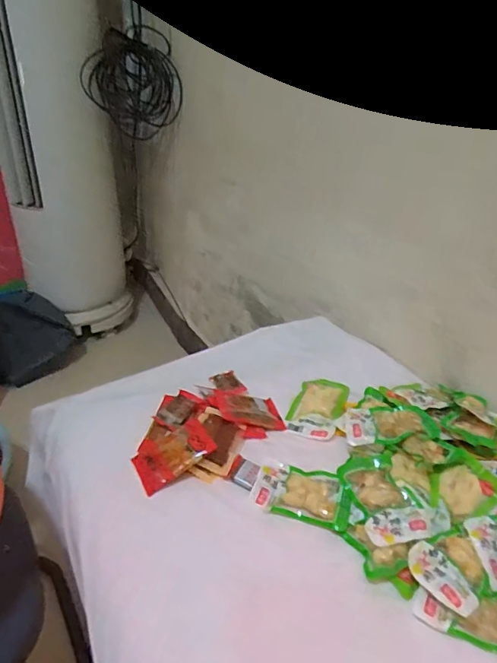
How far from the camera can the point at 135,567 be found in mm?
553

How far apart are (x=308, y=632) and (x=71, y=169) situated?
1545mm

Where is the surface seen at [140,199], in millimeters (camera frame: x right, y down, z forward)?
(-410, -502, 1876)

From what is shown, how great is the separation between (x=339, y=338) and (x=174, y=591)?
54.7 cm

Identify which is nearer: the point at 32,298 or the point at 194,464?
the point at 194,464

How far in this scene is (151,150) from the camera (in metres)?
1.769

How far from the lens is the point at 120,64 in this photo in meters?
1.533

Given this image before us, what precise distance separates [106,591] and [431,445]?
449 mm

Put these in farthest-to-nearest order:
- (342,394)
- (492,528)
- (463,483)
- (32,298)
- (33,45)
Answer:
(32,298) > (33,45) > (342,394) > (463,483) > (492,528)

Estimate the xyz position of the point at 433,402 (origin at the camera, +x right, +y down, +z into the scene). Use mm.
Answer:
(284, 109, 755)

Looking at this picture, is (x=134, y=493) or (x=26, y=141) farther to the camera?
(x=26, y=141)

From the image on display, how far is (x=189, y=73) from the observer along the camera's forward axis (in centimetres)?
142.9

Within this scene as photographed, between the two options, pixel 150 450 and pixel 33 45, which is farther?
pixel 33 45

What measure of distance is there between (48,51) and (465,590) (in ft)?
5.421

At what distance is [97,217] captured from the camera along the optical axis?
5.735 feet

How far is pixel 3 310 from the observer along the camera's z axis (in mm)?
1544

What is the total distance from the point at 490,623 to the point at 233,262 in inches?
42.57

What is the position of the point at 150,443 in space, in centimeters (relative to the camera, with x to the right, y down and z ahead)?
(-14.0, 15.9, 69.9)

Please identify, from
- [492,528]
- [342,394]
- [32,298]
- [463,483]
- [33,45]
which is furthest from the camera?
[32,298]

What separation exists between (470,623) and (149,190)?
169.3 centimetres

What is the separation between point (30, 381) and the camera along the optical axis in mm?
1639

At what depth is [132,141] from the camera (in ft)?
5.673

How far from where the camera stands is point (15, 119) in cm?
143.4
